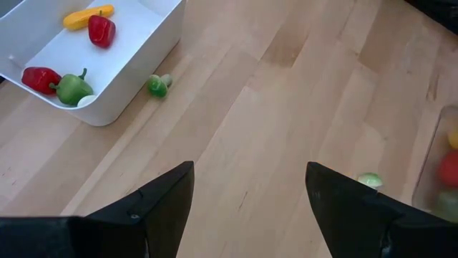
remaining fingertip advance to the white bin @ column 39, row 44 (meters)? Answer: 0.199 meters more.
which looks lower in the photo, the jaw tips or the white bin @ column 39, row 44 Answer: In the photo, the jaw tips appear lower than the white bin @ column 39, row 44.
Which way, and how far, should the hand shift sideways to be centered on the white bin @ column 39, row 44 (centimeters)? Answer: Just about 24.3 centimeters left.
